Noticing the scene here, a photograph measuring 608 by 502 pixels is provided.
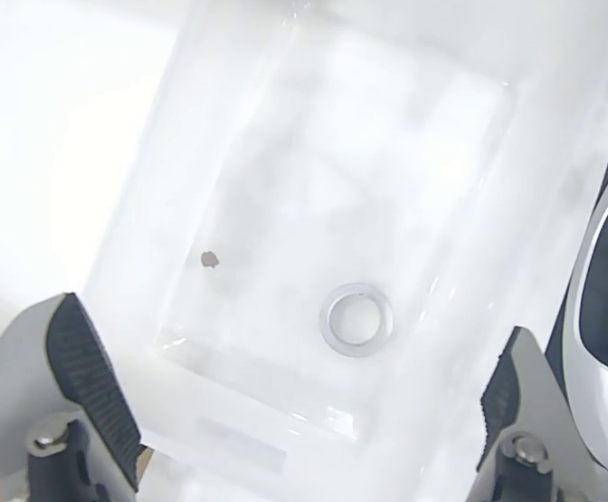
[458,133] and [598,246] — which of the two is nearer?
[458,133]

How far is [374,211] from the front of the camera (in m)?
0.30

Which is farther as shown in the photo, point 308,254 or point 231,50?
point 308,254

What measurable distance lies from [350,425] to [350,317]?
77 millimetres

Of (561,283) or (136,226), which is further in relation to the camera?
(561,283)

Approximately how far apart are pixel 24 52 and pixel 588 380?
0.69 metres

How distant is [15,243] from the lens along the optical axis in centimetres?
30.1

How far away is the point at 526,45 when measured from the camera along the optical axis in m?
0.28

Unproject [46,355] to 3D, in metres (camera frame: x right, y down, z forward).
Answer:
(-0.054, 0.022, 0.085)

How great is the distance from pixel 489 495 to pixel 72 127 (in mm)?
326

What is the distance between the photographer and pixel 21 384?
81mm

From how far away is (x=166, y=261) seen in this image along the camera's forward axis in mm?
301

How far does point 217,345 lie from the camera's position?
302 millimetres

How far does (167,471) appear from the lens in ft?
0.96

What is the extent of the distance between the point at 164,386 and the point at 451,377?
196mm

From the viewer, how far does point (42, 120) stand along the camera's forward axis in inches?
11.86

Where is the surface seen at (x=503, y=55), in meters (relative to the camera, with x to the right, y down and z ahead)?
(0.124, -0.121, 0.294)

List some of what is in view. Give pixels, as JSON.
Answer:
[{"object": "metal ring", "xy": [357, 319]}, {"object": "clear bin", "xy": [425, 12]}]
